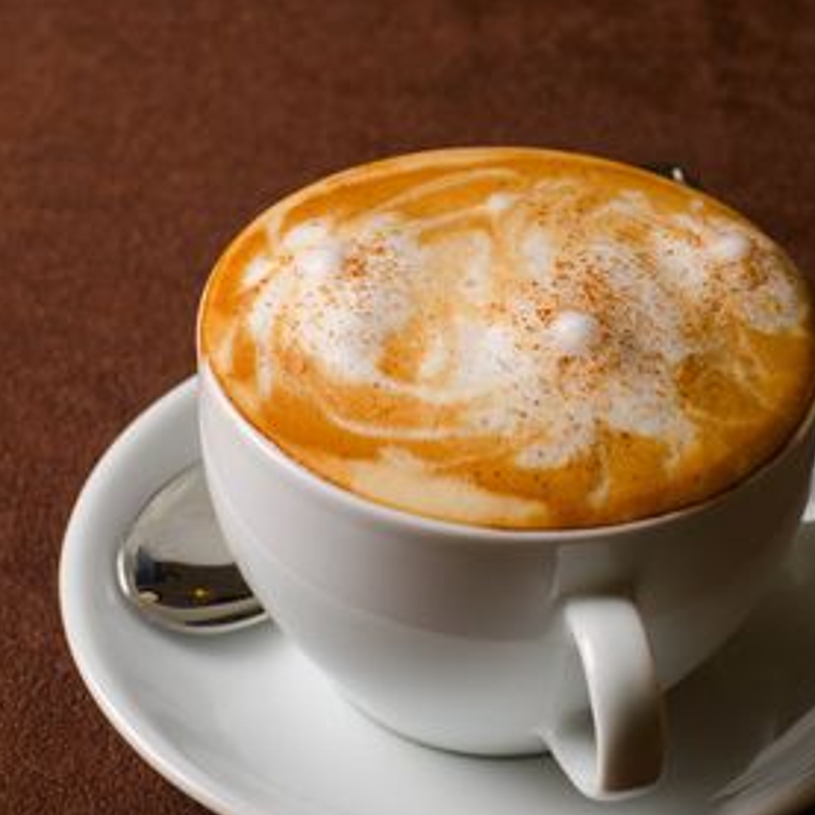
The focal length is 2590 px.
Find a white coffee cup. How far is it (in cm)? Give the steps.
Location: (501, 604)
Edges: (236, 557), (725, 634)
Size in the image = √((725 − 236)² + (634 − 557)²) = 495 px
Physical size ≈ 8.1 cm
Distance from the camera = focal length × physical size / size in the image = 2590 × 8.1 / 495 = 42.4 cm
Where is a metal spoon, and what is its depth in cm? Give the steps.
Location: (195, 551)
Edges: (136, 610), (666, 163)
Size in the image = √((666 − 136)² + (610 − 163)²) = 693 px
Physical size ≈ 13.2 cm
Distance from the camera = focal length × physical size / size in the image = 2590 × 13.2 / 693 = 49.3 cm
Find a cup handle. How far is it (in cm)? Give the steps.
Location: (613, 704)
Edges: (610, 595), (613, 795)
Size in the image = √((613 − 610)² + (795 − 595)²) = 200 px
Physical size ≈ 3.2 cm
Distance from the camera = focal length × physical size / size in the image = 2590 × 3.2 / 200 = 41.4 cm
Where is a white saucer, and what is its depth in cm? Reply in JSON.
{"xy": [519, 804], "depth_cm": 45.5}
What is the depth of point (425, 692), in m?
0.44
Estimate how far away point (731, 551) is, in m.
0.43
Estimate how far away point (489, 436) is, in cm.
41.5
